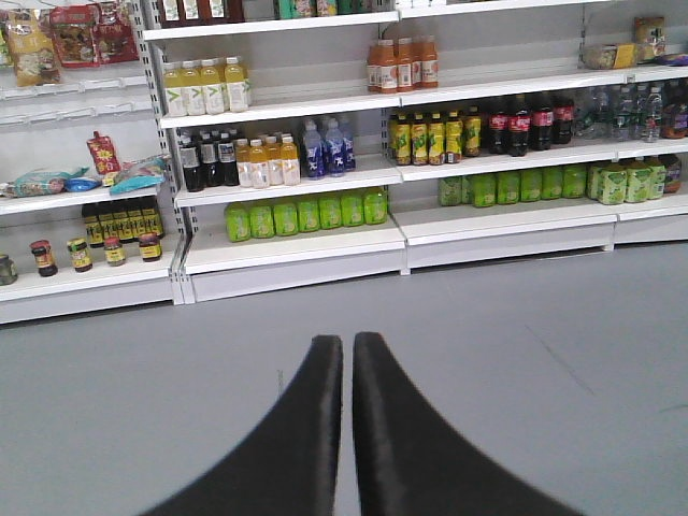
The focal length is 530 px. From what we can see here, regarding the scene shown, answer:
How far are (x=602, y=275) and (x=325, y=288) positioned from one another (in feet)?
3.577

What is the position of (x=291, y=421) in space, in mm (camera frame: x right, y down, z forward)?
(-8, 27, 81)

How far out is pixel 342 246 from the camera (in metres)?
2.134

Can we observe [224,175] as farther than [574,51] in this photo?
No

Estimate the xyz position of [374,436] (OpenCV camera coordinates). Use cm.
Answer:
(0.5, 2.9, 8.0)

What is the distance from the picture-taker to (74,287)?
6.616ft

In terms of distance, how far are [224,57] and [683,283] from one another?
190.2 cm

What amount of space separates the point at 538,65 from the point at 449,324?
1.261 m

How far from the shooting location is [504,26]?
226.1cm

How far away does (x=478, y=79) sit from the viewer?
229.7 cm

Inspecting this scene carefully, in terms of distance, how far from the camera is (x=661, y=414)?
4.598ft

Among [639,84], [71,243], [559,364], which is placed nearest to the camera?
[559,364]

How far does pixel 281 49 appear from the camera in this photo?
2177 mm

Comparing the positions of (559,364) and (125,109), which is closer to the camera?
(559,364)

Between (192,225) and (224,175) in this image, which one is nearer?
(224,175)

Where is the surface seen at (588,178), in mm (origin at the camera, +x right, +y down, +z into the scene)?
(1089, -277, 2371)

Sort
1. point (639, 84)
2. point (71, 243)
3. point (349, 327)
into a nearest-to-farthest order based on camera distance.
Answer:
1. point (349, 327)
2. point (71, 243)
3. point (639, 84)

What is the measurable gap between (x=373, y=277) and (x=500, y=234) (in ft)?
1.800

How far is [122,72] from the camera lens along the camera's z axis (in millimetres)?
2119

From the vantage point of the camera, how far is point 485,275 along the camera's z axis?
216.4 cm

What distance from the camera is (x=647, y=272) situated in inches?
82.49

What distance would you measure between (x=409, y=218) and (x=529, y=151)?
1.887 ft

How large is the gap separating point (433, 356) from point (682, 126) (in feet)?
4.950
